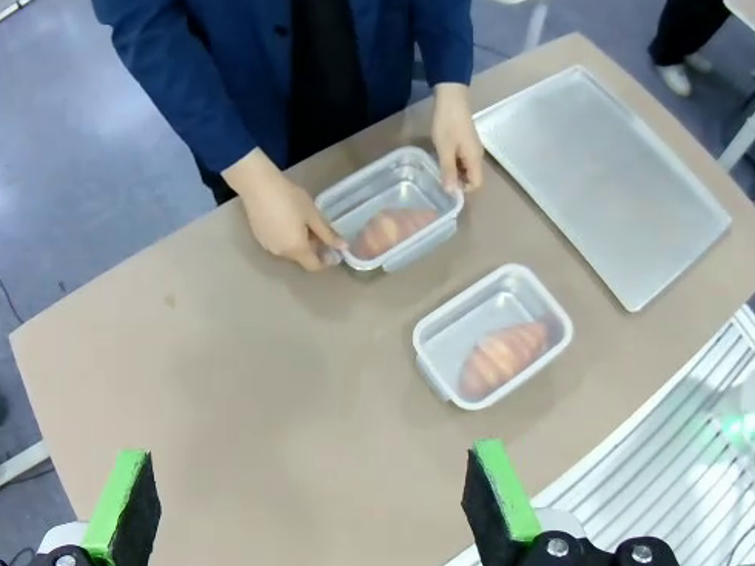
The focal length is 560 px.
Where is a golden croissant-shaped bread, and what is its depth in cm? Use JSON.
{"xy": [513, 349], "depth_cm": 67.2}
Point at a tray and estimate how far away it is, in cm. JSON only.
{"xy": [637, 212], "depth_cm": 78.4}
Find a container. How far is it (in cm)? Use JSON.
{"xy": [509, 296], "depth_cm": 74.1}
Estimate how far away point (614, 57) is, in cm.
209.9
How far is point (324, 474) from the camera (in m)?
0.677
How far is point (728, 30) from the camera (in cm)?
218.1
